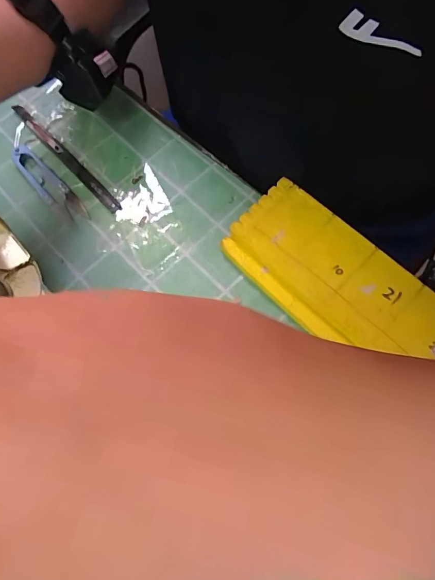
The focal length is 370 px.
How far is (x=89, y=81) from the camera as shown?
28.5 centimetres

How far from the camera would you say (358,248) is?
285 mm

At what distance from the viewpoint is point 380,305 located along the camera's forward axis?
27.2cm

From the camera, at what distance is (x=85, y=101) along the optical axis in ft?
0.974

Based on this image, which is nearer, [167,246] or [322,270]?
[322,270]

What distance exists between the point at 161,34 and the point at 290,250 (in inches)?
8.19

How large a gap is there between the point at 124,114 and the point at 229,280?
0.203 meters

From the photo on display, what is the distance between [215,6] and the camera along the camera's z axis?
28.9 centimetres

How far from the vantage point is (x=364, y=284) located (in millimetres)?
276

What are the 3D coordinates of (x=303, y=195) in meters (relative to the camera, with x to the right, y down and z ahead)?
(0.070, -0.078, 0.301)

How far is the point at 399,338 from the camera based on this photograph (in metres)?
0.263

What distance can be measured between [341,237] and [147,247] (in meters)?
0.161

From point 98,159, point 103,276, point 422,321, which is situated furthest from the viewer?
point 98,159

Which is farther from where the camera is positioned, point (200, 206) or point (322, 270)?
point (200, 206)

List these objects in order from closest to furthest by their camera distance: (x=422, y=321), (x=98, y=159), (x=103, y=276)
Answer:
(x=422, y=321)
(x=103, y=276)
(x=98, y=159)

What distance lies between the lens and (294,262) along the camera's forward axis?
11.25 inches

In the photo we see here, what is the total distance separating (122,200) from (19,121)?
0.150m

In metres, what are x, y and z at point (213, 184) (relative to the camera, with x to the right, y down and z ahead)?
(-0.004, -0.097, 0.337)

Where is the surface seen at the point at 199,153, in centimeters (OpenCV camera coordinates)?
(-1.7, -13.0, 34.8)

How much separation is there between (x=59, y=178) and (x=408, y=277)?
0.312 meters

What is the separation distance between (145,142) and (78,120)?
0.247ft

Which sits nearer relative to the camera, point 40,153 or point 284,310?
point 284,310

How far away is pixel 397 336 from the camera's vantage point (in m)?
0.263
